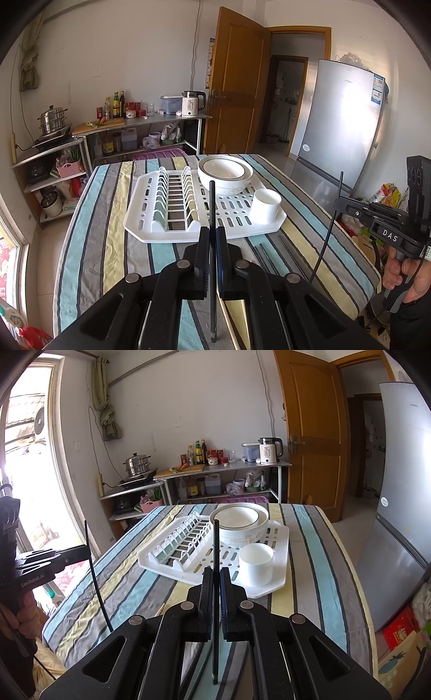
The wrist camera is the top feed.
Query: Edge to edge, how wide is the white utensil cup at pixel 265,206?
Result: 66 millimeters, roughly.
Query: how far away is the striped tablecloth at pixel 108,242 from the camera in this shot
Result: 290 millimeters or so.
